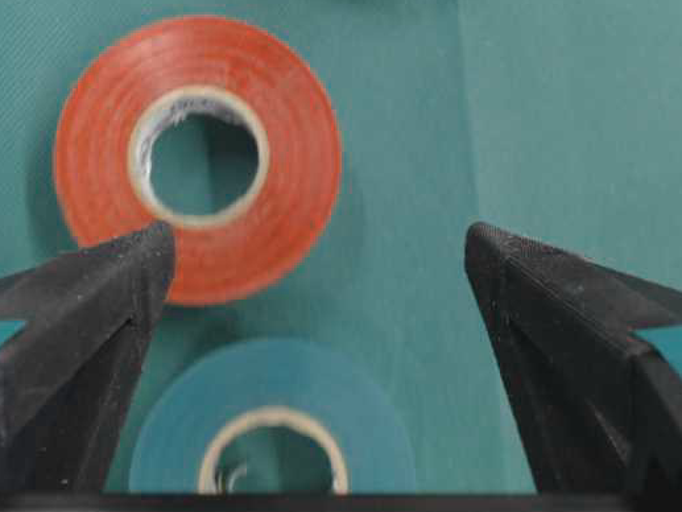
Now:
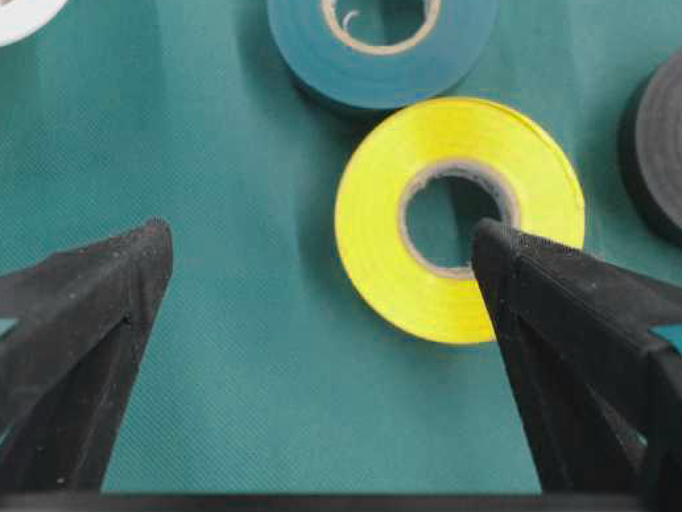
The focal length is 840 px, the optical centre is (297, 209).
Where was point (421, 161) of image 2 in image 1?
out of view
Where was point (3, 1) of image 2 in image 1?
out of view
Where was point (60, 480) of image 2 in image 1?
on the gripper
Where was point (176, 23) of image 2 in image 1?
hidden
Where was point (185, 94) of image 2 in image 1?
out of view
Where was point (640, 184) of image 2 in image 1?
out of view
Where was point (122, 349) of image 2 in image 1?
on the gripper
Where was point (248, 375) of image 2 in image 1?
out of view
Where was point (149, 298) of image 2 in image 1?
on the gripper
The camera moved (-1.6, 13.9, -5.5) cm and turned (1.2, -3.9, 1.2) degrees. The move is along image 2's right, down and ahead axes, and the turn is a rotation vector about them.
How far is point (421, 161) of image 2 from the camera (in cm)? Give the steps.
Same point in image 1: out of view, so can't triangulate
Depth by eye ≈ 25.2 cm
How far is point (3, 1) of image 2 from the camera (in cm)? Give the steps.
Same point in image 1: out of view, so can't triangulate
Depth by eye ≈ 28.3 cm
